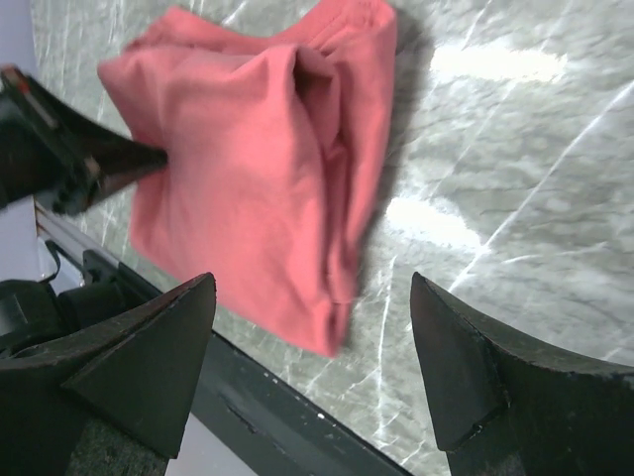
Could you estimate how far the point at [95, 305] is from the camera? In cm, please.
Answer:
43.7
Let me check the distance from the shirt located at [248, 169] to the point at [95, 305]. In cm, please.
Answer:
30.1
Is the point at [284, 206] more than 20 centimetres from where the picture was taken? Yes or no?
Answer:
Yes
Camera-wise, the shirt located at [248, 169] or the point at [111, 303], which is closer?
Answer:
shirt located at [248, 169]
